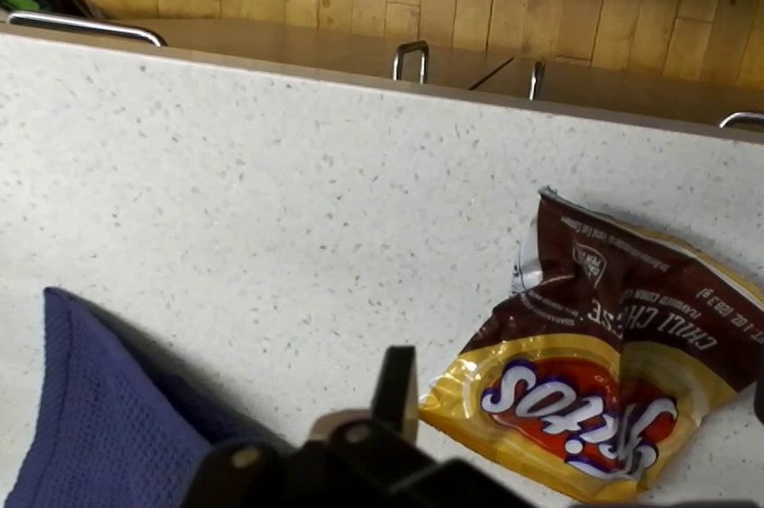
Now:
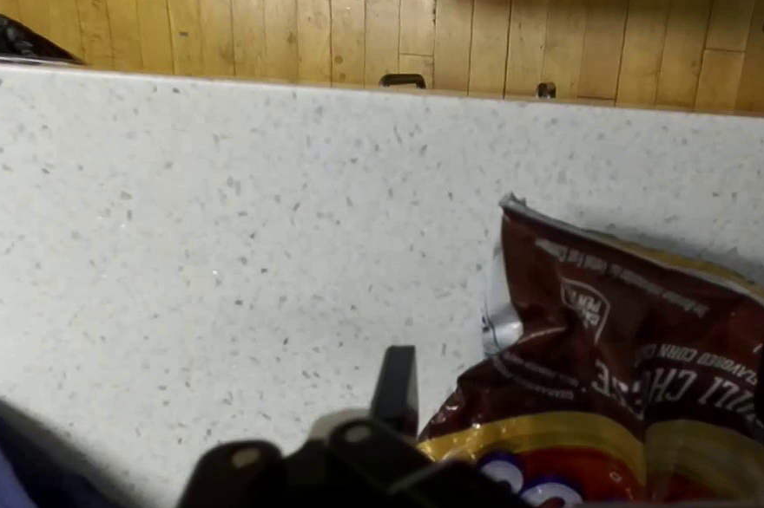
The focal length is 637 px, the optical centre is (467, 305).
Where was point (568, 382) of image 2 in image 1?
[571, 313]
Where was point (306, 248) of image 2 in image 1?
[380, 209]
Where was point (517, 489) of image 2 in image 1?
[531, 385]
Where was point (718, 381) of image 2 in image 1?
[672, 316]
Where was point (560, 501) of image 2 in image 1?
[560, 394]
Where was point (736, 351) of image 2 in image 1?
[685, 295]
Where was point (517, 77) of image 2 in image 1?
[500, 32]
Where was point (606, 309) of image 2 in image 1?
[604, 264]
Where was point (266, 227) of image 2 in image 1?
[350, 192]
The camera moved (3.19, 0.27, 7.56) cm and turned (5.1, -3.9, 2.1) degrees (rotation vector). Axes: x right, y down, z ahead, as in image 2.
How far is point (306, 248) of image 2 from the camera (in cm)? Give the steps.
Match in image 1: (380, 209)
Lens distortion: small
Without the rotation = (380, 209) rotated by (-5.1, 3.9, -2.1) degrees = (422, 269)
Shift in x = 422 − 306 = 116 px
Pixels from centre = 422 − 467 = -45 px
Depth = (focal length × move right − pixels from centre × move ahead) ÷ shift = (637 × 3.19 − (-45) × 7.56) ÷ 116 = (2032.03 − (-340.2)) ÷ 116 = 2372.23 ÷ 116 = 20.5 cm
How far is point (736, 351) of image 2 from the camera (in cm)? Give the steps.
Match in image 1: (685, 295)
Lens distortion: small
Without the rotation = (685, 295) rotated by (-5.1, 3.9, -2.1) degrees = (736, 343)
Shift in y = 343 − 351 = -8 px, too small to triangulate
Estimated depth ≈ 15.1 cm
